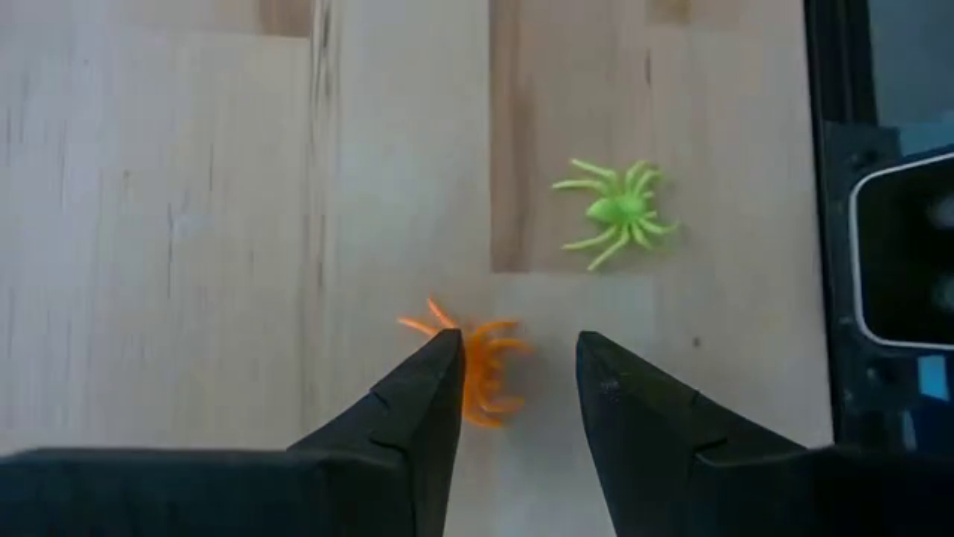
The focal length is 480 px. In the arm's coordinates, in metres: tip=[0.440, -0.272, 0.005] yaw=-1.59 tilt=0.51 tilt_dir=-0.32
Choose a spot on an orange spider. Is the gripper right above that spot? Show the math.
Orange spider: at (476, 363)
Spot straight below the gripper: (515, 355)
Offset right in the image ≈ -0.010 m
Offset up in the image ≈ -0.001 m
Image right, in the arm's axes = (cos(yaw), sin(yaw)) = (cos(-1.59), sin(-1.59)) = (-0.019, -1.000)
Image up, in the arm's axes = (-sin(yaw), cos(yaw)) = (1.000, -0.019)
Move = offset right · image right + offset up · image up = -0.010 · (-0.019, -1.000) + (-0.001) · (1.000, -0.019) = (-0.001, 0.010) m
Target = tip + move = (0.440, -0.272) + (-0.001, 0.010) = (0.439, -0.262) m
Distance to move = √((-0.001)² + 0.010²) = 0.010 m
Lined up (within 0.02 m)? 0.010 < 0.02, so yes
